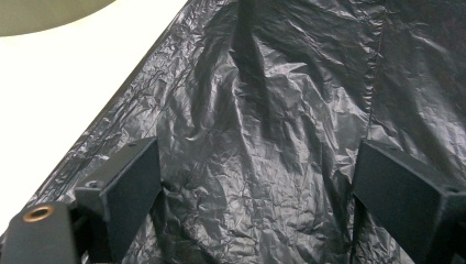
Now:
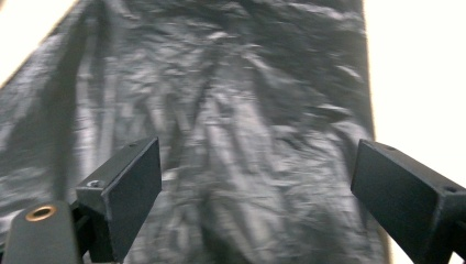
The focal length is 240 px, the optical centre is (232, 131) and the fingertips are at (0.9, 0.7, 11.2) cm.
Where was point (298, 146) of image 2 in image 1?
out of view
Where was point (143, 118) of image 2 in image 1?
[303, 85]
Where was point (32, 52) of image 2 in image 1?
[173, 19]
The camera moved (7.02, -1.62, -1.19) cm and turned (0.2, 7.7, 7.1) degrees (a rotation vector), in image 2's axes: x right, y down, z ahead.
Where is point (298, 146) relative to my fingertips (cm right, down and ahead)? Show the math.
Match in image 1: out of view, so can't triangulate
Estimated depth ≈ 13.9 cm
Right of the camera = (x − centre x) × depth ÷ focal length = (298 − 232) × 13.9 ÷ 240 = 3.8 cm
Down from the camera = (y − centre y) × depth ÷ focal length = (146 − 131) × 13.9 ÷ 240 = 0.9 cm
Offset = (right, down, depth) − fingertips = (3.8, 0.9, 13.9) − (0.9, 0.7, 11.2) = (2.9, 0.2, 2.7) cm
Between the fingers? no
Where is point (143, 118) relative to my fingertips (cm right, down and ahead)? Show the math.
Match in image 1: (303, 85)
Lens distortion: small
Corrected for the turn = (303, 85) rotated by (-0.2, -7.7, -7.1) degrees = (263, 81)
Disparity in x = 263 − 143 = 120 px
Pixels from centre = 263 − 232 = 31 px
Depth = (focal length × move right − pixels from centre × move ahead) ÷ disparity = (240 × 7.02 − 31 × (-1.19)) ÷ 120 = (1684.8 − (-36.89)) ÷ 120 = 1721.69 ÷ 120 = 14.3 cm
Right of the camera = (x − centre x) × depth ÷ focal length = (143 − 232) × 14.3 ÷ 240 = -5.3 cm
Down from the camera = (y − centre y) × depth ÷ focal length = (118 − 131) × 14.3 ÷ 240 = -0.8 cm
Offset = (right, down, depth) − fingertips = (-5.3, -0.8, 14.3) − (0.9, 0.7, 11.2) = (-6.2, -1.5, 3.1) cm
Between the fingers? no
